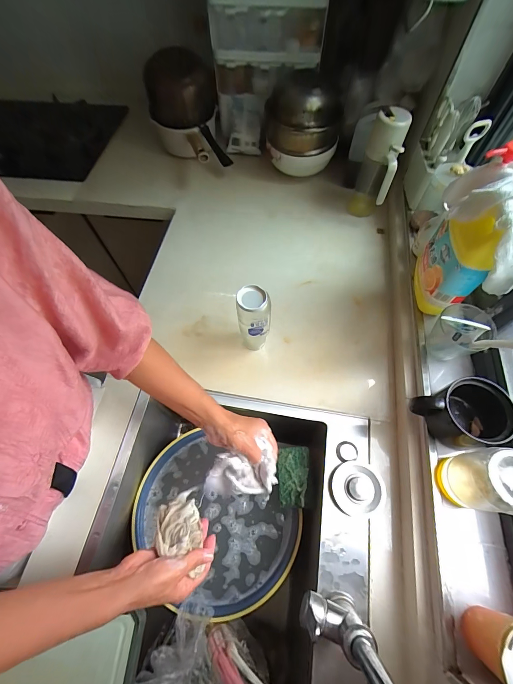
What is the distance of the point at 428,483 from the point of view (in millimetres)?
472

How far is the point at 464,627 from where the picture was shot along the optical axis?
0.364m

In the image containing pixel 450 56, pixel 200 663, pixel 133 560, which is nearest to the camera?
pixel 133 560

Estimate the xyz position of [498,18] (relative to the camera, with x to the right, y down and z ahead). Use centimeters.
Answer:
(43.0, -57.3, 51.9)

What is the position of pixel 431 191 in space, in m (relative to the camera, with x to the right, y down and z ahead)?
(0.382, -0.329, 0.638)

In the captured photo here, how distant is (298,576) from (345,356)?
448 millimetres

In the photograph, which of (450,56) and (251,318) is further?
(450,56)

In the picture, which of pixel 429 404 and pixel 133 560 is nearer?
pixel 133 560

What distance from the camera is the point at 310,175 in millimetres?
854

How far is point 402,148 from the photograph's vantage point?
0.610 meters

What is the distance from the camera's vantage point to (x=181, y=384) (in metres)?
0.441

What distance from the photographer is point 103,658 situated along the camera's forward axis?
40.4 centimetres

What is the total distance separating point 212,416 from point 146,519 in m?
0.316

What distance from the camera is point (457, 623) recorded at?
1.223 feet

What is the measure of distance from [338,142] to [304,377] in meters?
0.635

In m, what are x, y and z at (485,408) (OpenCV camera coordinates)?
(0.377, 0.109, 0.481)

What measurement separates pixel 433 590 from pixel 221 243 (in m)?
0.792

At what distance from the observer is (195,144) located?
0.775m

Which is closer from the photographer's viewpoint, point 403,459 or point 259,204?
point 403,459

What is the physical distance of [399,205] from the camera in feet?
2.462

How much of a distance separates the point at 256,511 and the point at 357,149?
896mm

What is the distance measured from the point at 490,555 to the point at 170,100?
1.236 m

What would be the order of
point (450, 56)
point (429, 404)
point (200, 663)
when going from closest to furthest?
point (429, 404) → point (200, 663) → point (450, 56)
